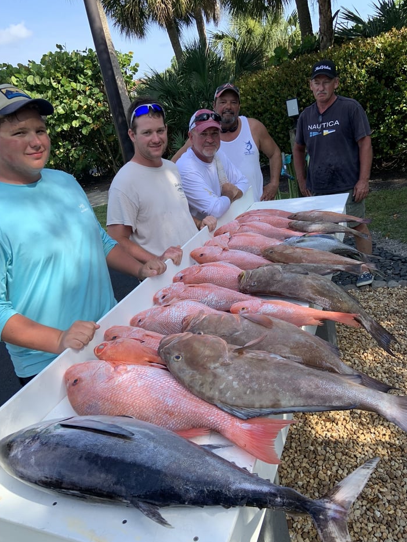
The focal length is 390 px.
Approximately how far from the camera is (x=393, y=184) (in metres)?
9.04

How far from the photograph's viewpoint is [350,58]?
8.54 meters

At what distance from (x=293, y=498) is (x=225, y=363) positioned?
1.66ft

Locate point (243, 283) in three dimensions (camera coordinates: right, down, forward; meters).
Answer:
(0.23, 0.07, 2.23)

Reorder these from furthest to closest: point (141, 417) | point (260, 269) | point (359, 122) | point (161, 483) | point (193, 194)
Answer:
point (359, 122) → point (193, 194) → point (260, 269) → point (141, 417) → point (161, 483)

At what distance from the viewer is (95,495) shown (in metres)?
1.14

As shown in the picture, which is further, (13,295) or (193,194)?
(193,194)

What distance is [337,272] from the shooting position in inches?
96.2

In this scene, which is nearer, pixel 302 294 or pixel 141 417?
pixel 141 417

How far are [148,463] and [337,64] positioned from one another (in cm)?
966

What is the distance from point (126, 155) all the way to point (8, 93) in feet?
15.8

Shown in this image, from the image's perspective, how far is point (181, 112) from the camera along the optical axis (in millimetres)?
11110

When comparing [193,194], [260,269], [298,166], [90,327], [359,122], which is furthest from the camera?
[298,166]

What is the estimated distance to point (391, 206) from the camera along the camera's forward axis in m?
7.71

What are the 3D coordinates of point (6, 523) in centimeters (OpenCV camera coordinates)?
(-58, 75, 115)

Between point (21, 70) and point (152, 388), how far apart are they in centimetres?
1231

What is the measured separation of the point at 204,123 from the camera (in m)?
3.49

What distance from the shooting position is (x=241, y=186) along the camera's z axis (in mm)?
4271

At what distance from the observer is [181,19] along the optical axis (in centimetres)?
1865

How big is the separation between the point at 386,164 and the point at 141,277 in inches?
371

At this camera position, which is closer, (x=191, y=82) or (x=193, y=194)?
(x=193, y=194)

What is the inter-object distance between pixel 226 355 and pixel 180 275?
1012 millimetres

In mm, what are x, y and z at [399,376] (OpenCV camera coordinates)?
(1776, 955, 3534)
